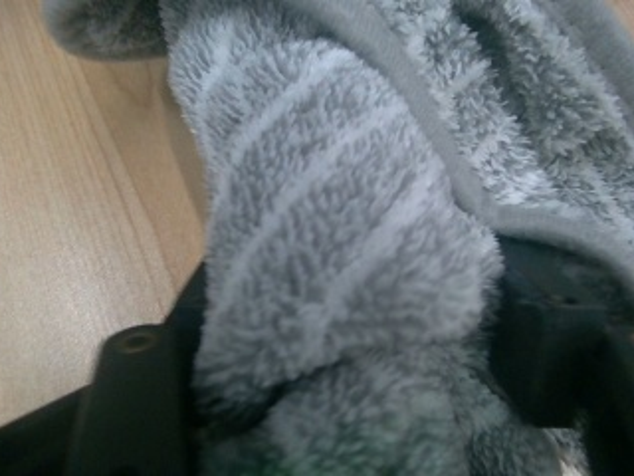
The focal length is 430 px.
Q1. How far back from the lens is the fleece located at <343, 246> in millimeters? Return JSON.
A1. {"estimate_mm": 68}

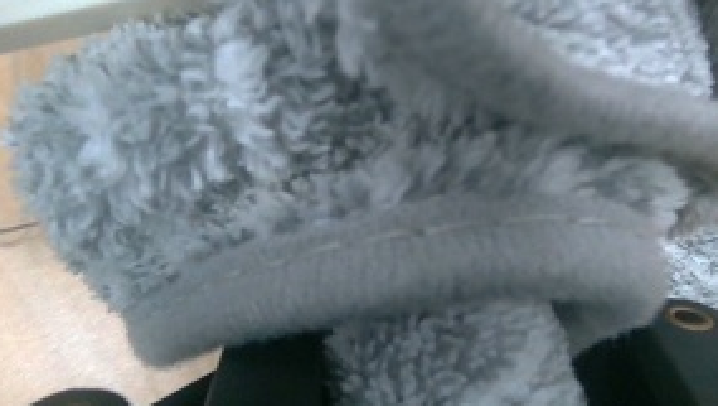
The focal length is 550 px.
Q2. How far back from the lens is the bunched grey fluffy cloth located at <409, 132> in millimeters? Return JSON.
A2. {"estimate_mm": 64}

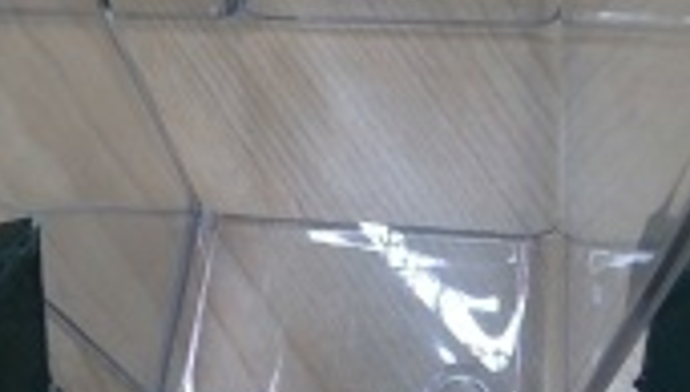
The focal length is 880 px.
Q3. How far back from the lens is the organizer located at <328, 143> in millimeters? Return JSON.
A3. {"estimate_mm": 206}

